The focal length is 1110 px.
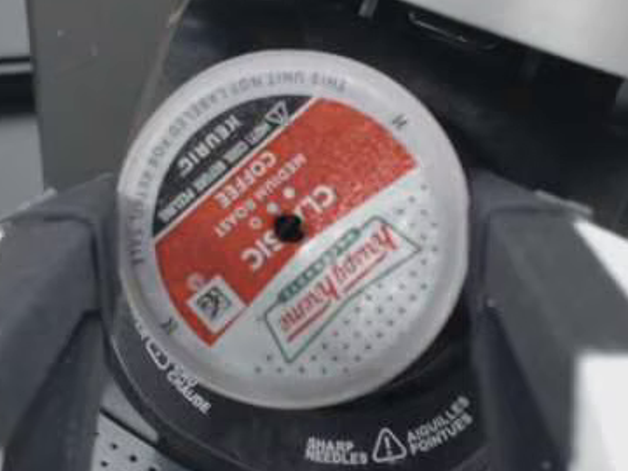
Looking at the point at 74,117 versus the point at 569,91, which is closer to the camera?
the point at 569,91

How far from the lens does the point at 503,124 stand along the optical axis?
0.693 feet

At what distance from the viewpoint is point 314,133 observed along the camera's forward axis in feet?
0.399

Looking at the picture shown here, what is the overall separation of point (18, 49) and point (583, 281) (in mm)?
563

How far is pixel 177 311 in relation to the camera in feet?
0.412

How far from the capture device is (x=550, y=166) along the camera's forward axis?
0.693 ft

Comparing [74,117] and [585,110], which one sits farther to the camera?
[74,117]

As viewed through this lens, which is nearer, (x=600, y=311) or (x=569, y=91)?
(x=600, y=311)

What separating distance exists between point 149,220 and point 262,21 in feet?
0.334

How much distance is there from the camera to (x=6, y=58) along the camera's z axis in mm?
597

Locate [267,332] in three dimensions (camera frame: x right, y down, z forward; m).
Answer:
(-0.005, 0.011, 0.124)

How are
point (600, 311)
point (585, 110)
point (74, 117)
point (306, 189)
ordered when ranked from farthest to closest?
point (74, 117), point (585, 110), point (306, 189), point (600, 311)

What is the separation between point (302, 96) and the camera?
0.398 feet

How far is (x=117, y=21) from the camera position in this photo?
28.7cm

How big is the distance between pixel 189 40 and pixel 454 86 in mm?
52

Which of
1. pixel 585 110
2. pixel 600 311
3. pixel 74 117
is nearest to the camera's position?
pixel 600 311

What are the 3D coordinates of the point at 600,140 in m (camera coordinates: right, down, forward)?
(0.055, -0.018, 0.215)

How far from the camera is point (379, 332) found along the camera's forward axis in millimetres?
123

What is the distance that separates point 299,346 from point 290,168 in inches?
0.78

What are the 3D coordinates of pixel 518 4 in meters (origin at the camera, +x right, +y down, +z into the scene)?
(0.030, -0.034, 0.164)

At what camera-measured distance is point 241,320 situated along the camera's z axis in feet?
0.409

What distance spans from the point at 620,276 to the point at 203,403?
122mm
